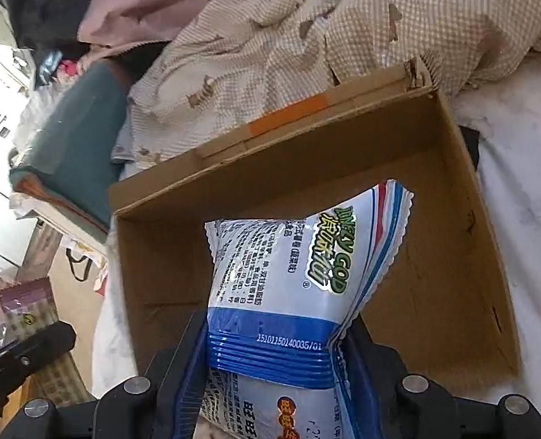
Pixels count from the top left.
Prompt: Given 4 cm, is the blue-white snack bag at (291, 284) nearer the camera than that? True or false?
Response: False

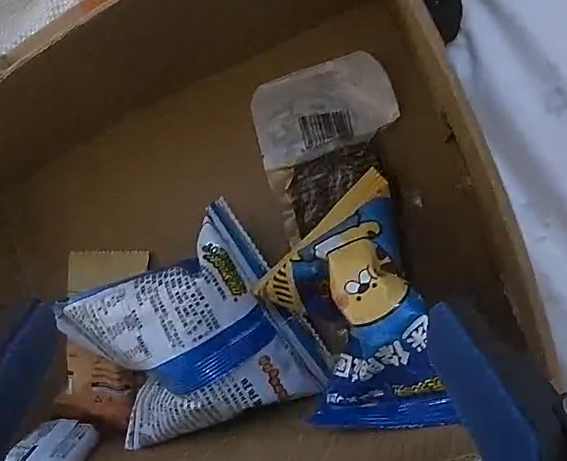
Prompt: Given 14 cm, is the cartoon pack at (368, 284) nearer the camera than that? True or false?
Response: False

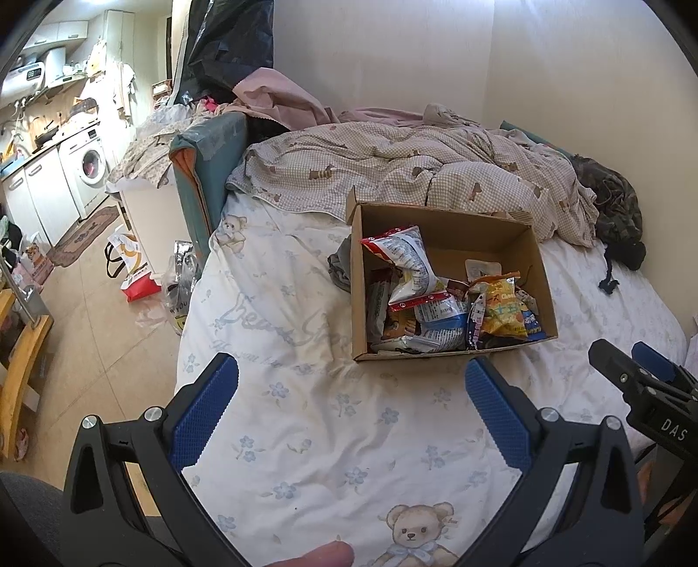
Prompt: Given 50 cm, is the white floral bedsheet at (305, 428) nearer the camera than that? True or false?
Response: True

